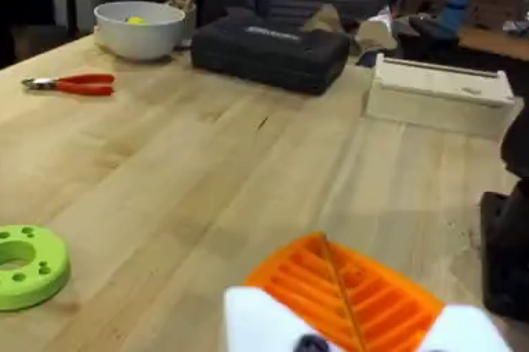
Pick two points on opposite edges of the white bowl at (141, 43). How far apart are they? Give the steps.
True size ≈ 13.8 cm
Opposite edges: (97, 31), (181, 31)
Apparent size = 181 - 97 = 84 px
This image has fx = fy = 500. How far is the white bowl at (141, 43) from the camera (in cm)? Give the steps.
Distance from the camera = focal length * true size / apparent size = 500 * 13.8 / 84 = 82.1 cm
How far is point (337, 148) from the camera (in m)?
0.641
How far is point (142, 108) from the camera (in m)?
0.702
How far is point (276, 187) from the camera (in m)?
0.555
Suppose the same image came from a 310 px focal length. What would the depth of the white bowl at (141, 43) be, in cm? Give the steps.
Distance from the camera = focal length * true size / apparent size = 310 * 13.8 / 84 = 50.9 cm
